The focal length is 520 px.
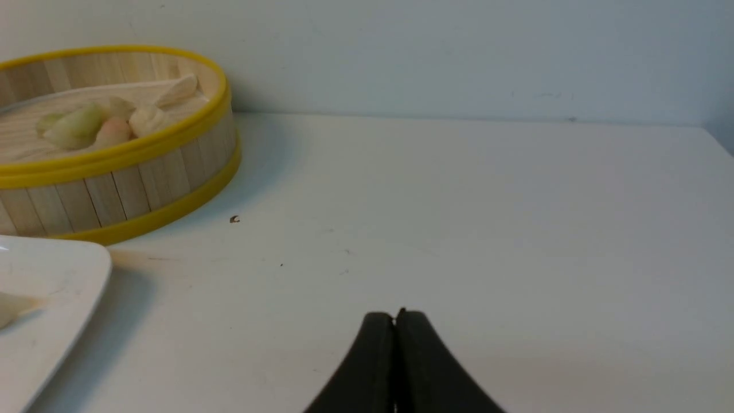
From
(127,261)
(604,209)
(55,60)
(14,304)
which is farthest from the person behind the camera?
(55,60)

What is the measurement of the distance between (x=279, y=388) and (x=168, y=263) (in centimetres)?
14.1

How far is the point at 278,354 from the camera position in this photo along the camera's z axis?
0.30m

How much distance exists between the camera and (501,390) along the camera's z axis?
0.902ft

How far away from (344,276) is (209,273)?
93mm

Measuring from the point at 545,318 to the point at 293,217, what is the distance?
20.4 cm

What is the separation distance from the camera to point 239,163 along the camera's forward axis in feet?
1.60

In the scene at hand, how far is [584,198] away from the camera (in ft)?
1.42

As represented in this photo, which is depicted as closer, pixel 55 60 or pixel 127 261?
pixel 127 261

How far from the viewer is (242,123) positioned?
56.5 centimetres

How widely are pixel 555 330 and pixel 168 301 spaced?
0.791 ft

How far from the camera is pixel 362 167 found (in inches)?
18.92

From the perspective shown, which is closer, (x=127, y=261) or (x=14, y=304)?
(x=14, y=304)

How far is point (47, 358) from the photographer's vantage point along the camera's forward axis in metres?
0.28

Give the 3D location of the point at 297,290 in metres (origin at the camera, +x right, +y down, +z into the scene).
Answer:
(-0.053, 0.049, 0.342)

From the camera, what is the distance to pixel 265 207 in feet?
1.39

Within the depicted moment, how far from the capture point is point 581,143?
0.52m

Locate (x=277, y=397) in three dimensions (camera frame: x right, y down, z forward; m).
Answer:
(-0.052, 0.095, 0.273)

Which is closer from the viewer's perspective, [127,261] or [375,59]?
[127,261]

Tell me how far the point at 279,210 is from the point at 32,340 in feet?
0.61

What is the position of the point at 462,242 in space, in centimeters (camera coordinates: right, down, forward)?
(6.2, 2.0, 38.4)

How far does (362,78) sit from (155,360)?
356mm

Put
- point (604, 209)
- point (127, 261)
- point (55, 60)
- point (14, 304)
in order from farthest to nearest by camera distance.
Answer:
point (55, 60) > point (604, 209) > point (127, 261) > point (14, 304)
